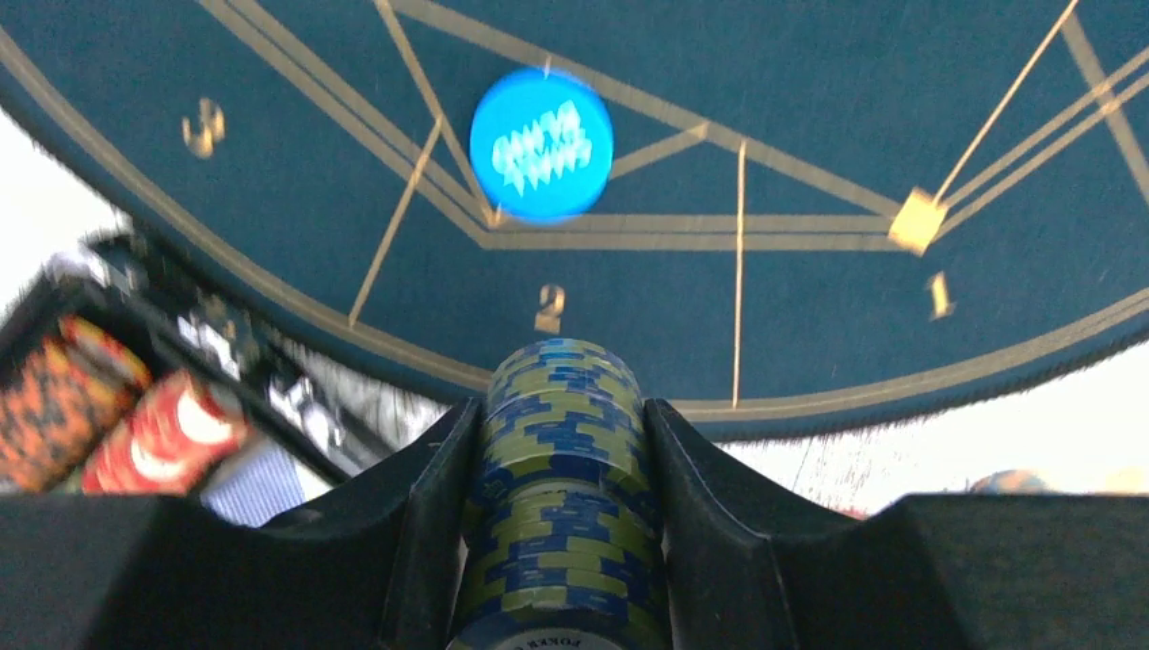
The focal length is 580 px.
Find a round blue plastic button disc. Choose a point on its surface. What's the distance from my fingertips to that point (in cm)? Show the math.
Where the fingertips would meet: pixel (568, 404), depth ≈ 14.9 cm
Round blue plastic button disc: pixel (541, 144), depth ≈ 20.3 cm
Forward = object depth − fingertip depth = 20.3 − 14.9 = 5.4 cm
Right of the fingertips ≈ -1.0 cm
Down from the fingertips ≈ -8.4 cm
Total distance = √(forward² + right² + down²) = √(5.4² + (-1.0)² + (-8.4)²) = 10.0 cm
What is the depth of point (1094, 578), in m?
0.031
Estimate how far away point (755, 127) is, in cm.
20.0
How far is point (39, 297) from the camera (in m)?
0.216
